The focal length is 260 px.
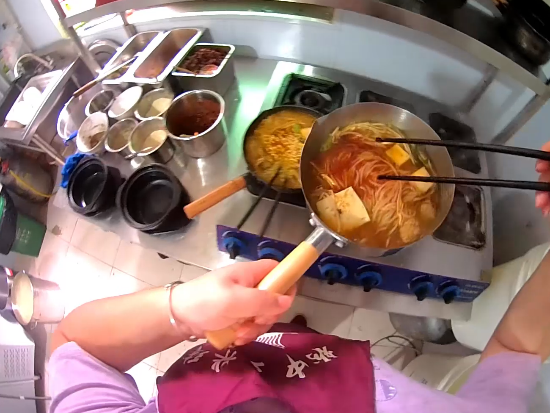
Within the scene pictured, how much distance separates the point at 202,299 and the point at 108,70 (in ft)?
3.55

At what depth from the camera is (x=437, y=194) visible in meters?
0.28

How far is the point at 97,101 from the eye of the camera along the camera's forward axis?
0.81m

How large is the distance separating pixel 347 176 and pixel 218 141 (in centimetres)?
56.3

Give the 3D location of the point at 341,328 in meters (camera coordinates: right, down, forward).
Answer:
(0.366, 0.681, 1.310)

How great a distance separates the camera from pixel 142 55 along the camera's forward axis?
2.605 ft

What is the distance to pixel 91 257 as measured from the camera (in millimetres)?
1546

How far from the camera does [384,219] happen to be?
0.929 ft

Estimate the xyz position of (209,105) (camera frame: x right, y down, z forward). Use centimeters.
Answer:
(-21.4, -32.4, 77.6)

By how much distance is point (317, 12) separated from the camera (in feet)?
2.36

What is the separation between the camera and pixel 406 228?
0.27 meters

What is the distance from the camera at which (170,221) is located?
0.64m

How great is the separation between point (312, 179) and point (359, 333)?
4.163 feet

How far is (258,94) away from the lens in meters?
1.03

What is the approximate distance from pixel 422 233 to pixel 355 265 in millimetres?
303

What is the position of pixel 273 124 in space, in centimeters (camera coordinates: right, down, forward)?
(-0.5, -18.2, 56.0)

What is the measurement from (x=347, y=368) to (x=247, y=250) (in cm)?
38.1
